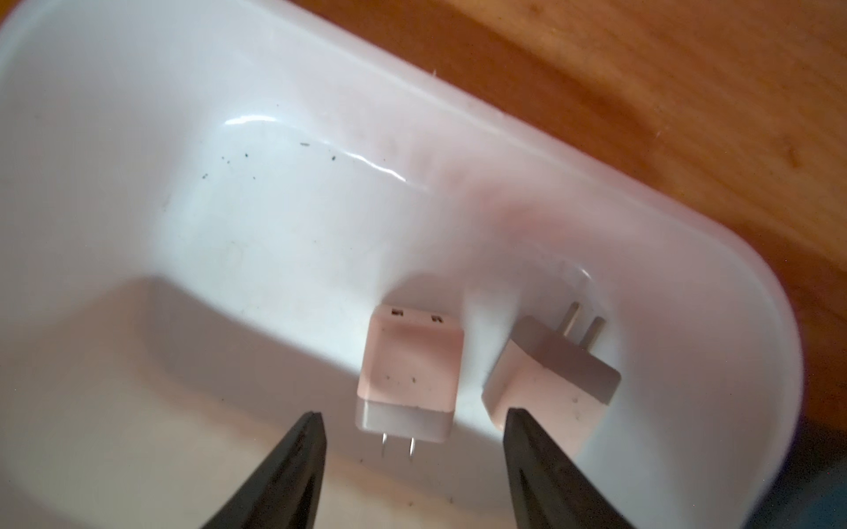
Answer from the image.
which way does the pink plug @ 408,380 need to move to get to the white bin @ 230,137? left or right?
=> left
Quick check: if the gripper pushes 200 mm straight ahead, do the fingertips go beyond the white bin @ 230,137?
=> yes
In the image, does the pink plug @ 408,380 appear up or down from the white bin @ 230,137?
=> down
